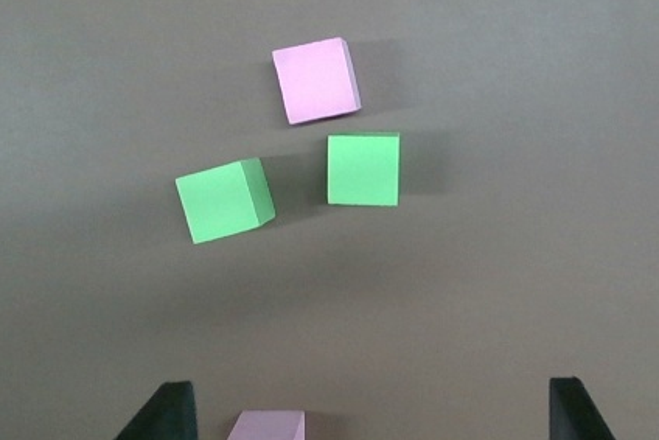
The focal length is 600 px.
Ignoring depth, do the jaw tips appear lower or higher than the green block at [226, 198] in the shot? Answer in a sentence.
In the shot, the jaw tips appear lower than the green block at [226, 198].
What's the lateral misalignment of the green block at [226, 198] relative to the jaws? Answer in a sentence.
Laterally, the green block at [226, 198] lies away from the gripper tips by 0.146m left.
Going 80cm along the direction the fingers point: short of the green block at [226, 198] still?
nope
